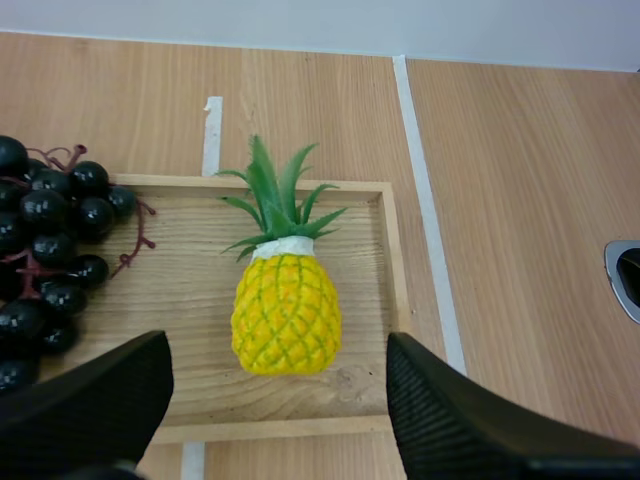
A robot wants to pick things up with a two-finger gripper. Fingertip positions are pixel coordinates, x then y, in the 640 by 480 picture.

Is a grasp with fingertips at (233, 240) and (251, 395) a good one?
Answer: Yes

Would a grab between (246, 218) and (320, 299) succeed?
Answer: No

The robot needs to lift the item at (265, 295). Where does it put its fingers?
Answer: [[218, 260], [340, 265]]

